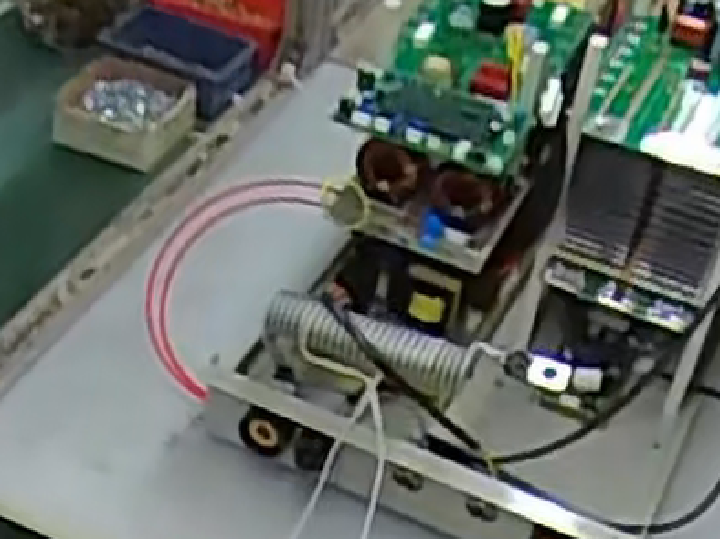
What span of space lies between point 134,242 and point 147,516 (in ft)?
0.95

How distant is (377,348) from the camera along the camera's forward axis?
901 millimetres

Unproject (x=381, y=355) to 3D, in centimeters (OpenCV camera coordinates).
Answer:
(1.4, 5.7, 90.0)

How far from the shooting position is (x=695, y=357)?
3.305 ft

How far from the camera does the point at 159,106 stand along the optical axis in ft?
4.22

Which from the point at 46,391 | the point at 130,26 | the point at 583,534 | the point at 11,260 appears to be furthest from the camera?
the point at 130,26

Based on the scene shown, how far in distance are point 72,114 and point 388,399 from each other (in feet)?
1.51

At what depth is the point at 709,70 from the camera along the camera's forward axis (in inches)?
39.75

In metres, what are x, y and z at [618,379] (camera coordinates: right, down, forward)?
(0.200, 0.085, 1.053)

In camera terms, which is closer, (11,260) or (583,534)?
(583,534)

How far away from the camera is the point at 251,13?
1.39 meters

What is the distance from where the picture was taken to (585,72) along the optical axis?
0.96 metres

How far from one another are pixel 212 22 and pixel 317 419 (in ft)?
1.92

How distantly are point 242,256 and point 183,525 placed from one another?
0.793ft

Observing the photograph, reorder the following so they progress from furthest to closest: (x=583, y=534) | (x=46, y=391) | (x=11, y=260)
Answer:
(x=11, y=260), (x=46, y=391), (x=583, y=534)

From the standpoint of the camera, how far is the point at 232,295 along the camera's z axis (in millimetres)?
1115

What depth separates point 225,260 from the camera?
109.0cm

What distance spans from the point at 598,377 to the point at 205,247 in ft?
1.05

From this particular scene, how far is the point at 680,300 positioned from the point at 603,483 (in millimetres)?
149

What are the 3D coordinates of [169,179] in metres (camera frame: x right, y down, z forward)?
(-0.176, -0.082, 1.245)

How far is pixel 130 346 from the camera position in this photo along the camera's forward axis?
41.09 inches

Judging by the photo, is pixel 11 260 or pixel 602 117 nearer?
pixel 602 117

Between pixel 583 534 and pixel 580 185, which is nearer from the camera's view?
pixel 583 534
